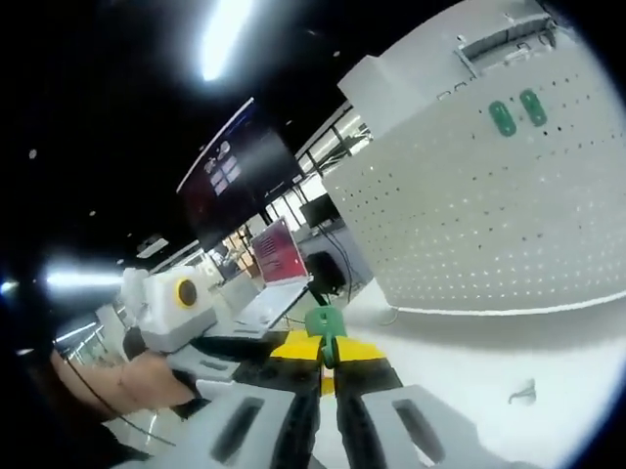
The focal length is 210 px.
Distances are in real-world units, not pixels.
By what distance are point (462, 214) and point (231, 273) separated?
16.771 feet

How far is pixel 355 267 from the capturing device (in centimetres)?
253.4

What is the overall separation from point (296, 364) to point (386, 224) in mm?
342

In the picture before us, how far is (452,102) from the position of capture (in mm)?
183

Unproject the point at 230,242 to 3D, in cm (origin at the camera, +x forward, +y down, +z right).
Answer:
(465.9, 6.9, -232.8)

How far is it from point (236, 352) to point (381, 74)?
3.082 meters

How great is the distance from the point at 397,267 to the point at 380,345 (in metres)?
0.180

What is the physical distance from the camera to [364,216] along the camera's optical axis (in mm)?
411

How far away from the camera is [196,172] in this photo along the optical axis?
0.714 meters

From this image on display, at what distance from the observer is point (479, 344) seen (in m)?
0.248

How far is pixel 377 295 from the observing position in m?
0.614

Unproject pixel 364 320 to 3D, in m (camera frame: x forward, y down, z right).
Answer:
(0.529, 0.222, 0.104)

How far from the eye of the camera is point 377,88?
217.4cm

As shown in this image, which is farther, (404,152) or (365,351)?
(404,152)

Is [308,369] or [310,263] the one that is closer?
[308,369]

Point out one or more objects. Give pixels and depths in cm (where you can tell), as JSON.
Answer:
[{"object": "table", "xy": [469, 362], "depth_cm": 23.2}, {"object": "pegboard", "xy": [509, 215]}, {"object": "green plate", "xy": [324, 325]}, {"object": "small hook", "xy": [523, 393]}]

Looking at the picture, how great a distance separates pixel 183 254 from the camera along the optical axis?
5.052m

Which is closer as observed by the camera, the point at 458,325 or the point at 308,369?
the point at 308,369
